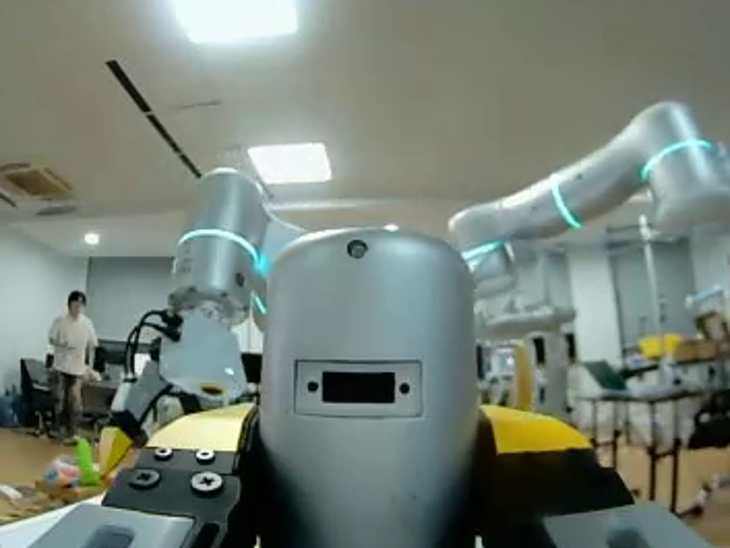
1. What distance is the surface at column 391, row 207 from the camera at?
4.223 meters
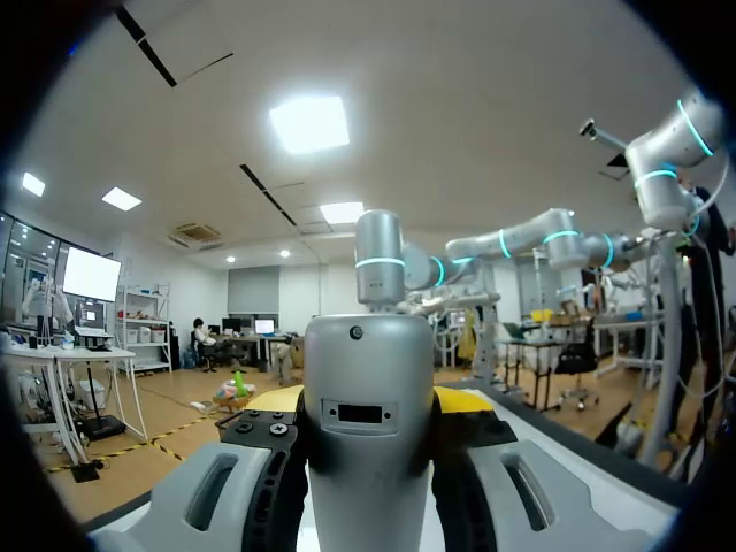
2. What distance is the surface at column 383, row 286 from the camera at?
0.459 meters
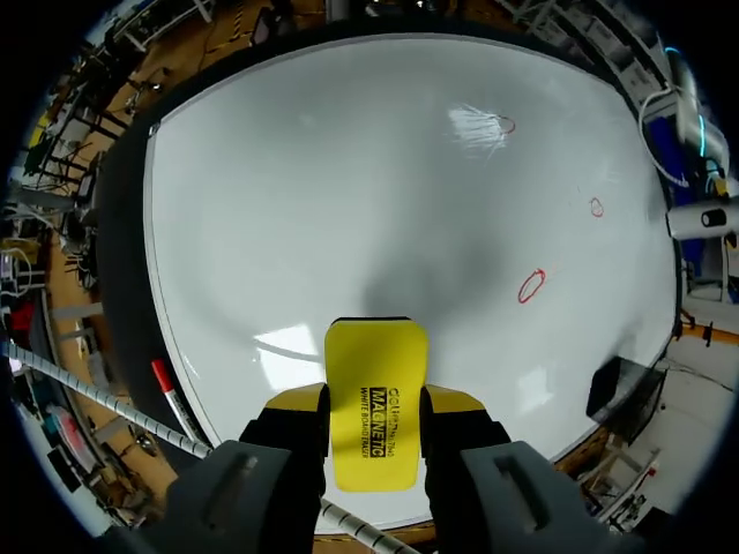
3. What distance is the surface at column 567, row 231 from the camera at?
0.188 meters
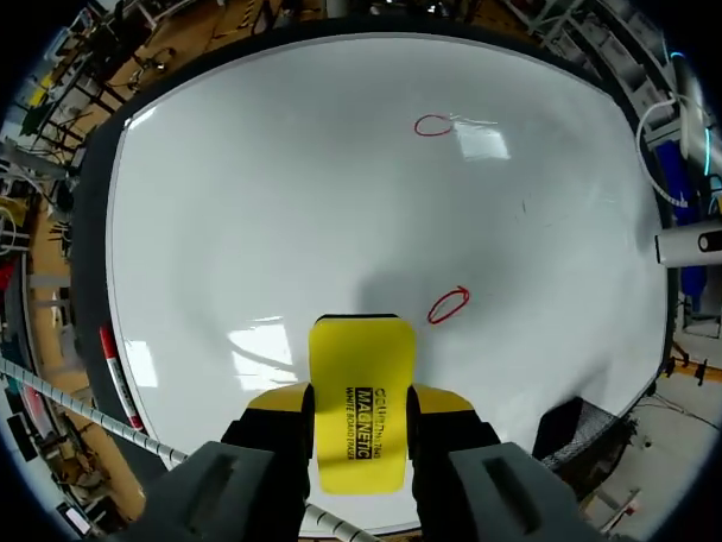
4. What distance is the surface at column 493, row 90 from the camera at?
0.193 meters
